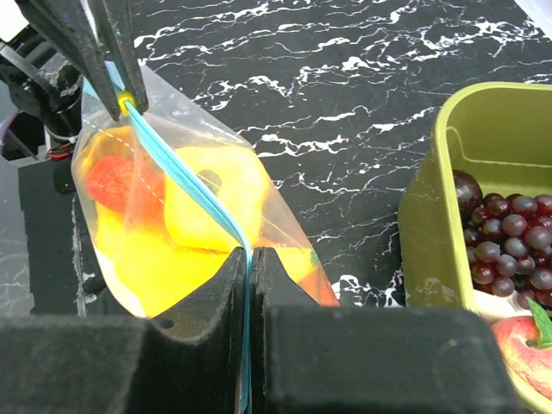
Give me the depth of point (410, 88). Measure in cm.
55.9 cm
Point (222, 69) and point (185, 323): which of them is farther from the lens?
Point (222, 69)
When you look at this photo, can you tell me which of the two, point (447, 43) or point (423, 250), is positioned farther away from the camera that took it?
Point (447, 43)
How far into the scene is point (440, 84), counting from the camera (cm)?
56.5 cm
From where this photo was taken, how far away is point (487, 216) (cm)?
37.4 cm
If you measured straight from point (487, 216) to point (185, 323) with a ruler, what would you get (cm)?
37.9 cm
